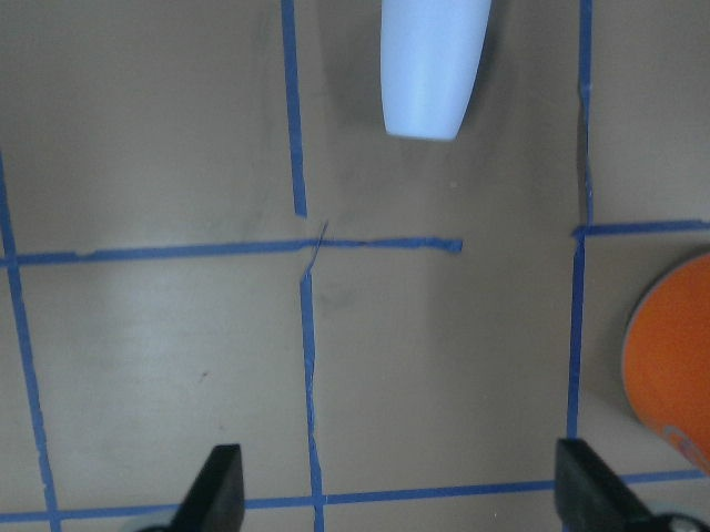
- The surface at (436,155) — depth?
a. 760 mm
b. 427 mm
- b
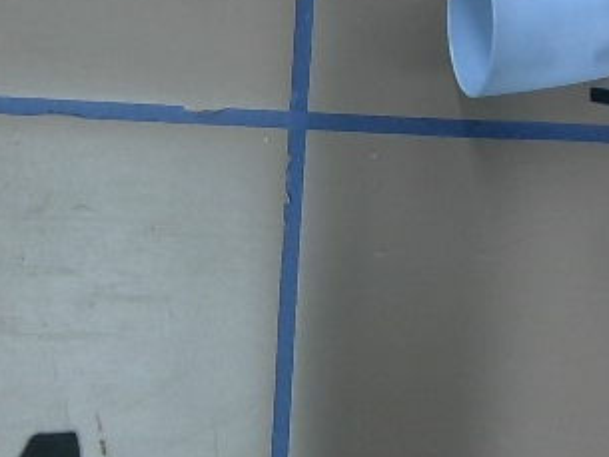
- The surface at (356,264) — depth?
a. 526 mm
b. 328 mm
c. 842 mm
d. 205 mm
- a
